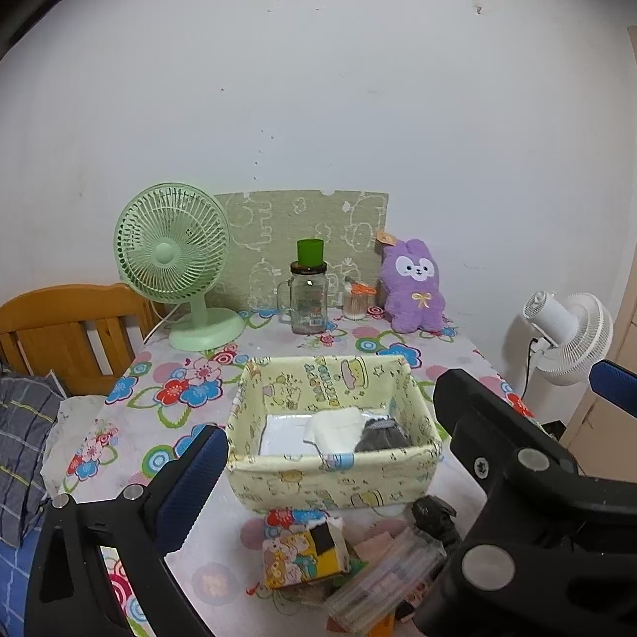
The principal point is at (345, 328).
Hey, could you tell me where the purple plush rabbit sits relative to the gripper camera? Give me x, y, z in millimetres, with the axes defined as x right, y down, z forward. (125, -149, 629)
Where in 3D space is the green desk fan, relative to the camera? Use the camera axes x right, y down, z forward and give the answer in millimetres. (-278, -160, 390)
